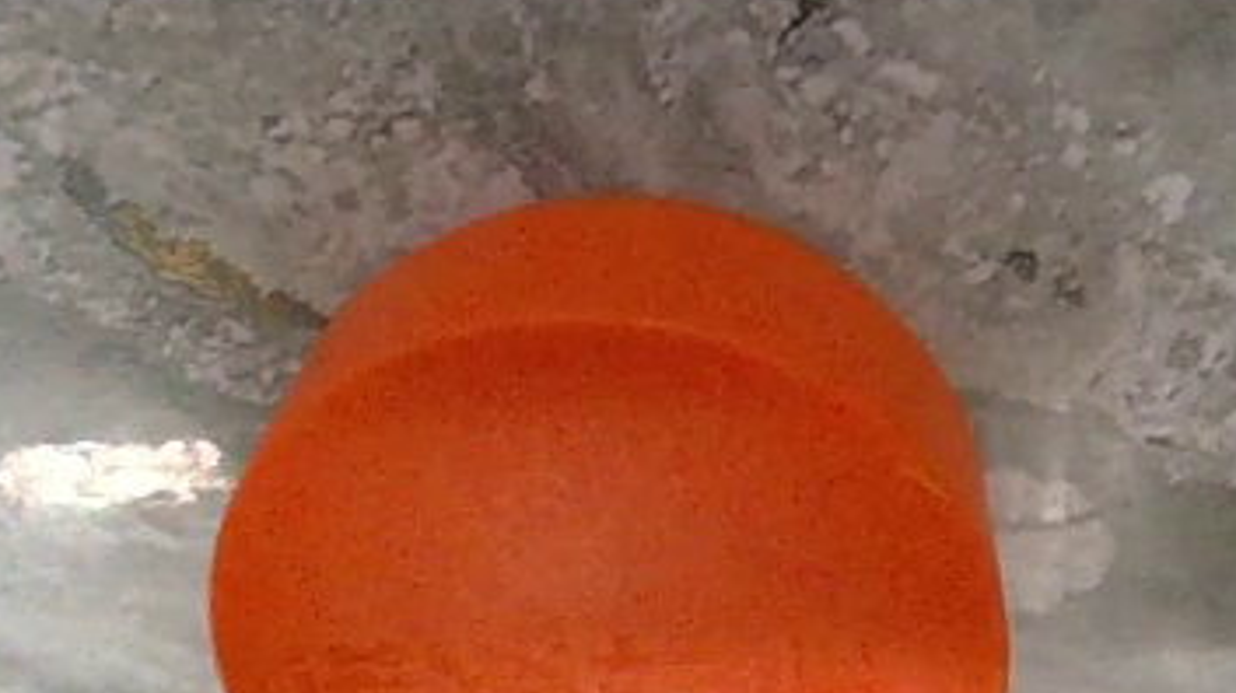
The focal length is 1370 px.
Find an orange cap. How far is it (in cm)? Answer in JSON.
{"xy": [610, 624], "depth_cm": 8.6}
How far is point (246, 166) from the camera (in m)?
0.092
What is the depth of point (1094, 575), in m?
0.101
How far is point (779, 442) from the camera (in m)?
0.079
